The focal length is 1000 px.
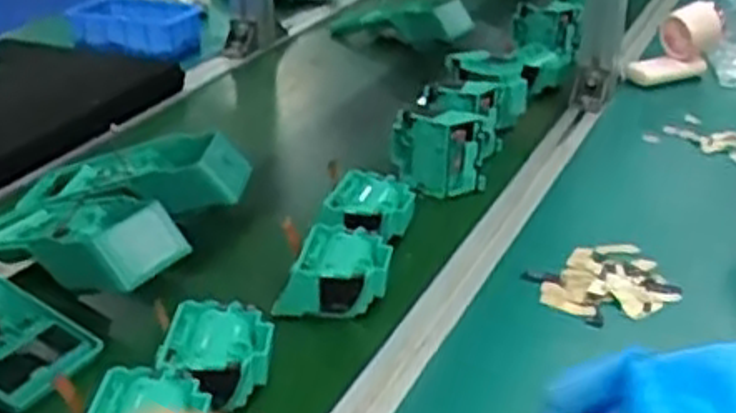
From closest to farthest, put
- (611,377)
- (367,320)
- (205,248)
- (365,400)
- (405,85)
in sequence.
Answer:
(611,377) → (365,400) → (367,320) → (205,248) → (405,85)

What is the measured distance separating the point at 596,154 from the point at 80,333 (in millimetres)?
589

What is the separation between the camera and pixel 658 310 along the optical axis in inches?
28.62

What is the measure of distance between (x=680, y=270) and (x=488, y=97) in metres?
0.295

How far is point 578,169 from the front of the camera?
3.396 feet

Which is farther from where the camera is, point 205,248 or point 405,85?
point 405,85

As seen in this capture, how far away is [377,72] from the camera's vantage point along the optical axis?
4.044 ft

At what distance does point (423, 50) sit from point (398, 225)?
1.607ft

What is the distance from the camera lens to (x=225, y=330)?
64.0 cm

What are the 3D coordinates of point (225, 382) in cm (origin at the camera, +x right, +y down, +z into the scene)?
(-8.4, 10.4, 59.7)

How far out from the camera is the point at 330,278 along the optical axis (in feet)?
2.284

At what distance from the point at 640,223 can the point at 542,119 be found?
5.88 inches

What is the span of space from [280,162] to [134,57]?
0.228m

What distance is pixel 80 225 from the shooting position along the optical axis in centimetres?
78.8

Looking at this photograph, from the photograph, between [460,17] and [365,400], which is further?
[460,17]

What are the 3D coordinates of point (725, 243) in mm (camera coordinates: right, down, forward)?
(371, 39, 1013)

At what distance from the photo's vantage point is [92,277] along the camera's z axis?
72.7 cm

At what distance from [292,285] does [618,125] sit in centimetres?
51.1

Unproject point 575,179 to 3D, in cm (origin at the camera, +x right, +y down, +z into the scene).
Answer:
(21.5, -2.9, 102.8)

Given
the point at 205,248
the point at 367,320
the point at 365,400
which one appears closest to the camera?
the point at 365,400

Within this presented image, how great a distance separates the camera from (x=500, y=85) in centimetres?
96.3

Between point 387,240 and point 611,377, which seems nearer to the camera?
point 611,377

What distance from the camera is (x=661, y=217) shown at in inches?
40.30
